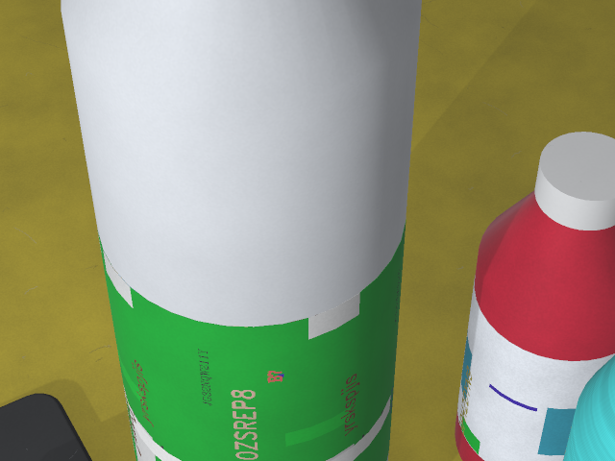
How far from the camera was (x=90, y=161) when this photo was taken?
1.163ft

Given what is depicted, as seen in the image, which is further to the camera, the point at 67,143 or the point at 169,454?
the point at 67,143

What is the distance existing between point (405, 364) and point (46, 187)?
7.26 inches

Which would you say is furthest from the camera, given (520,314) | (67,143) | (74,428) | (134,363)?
(67,143)

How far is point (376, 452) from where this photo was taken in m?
0.45

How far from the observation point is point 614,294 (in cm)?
42.9

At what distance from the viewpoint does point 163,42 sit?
305 mm

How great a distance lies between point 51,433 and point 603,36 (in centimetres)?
34.4

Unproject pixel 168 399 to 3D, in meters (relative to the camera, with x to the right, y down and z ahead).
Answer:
(-0.040, 0.049, 0.400)

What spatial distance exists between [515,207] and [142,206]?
0.15m

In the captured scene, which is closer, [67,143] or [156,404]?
[156,404]

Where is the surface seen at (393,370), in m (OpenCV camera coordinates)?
(0.027, 0.044, 0.434)

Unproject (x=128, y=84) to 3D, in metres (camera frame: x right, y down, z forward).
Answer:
(-0.041, -0.033, 0.312)

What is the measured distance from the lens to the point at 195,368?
38.1cm

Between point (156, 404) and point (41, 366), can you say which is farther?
point (41, 366)

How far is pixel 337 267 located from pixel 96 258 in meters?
0.25

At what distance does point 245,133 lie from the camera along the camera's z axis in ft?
1.02

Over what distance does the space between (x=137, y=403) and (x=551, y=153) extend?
0.485 ft

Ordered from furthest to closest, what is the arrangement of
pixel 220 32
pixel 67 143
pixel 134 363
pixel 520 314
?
1. pixel 67 143
2. pixel 520 314
3. pixel 134 363
4. pixel 220 32

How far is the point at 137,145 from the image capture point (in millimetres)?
325

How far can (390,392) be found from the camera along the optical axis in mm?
437

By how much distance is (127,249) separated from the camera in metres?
0.36

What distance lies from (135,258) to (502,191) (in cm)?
28.7
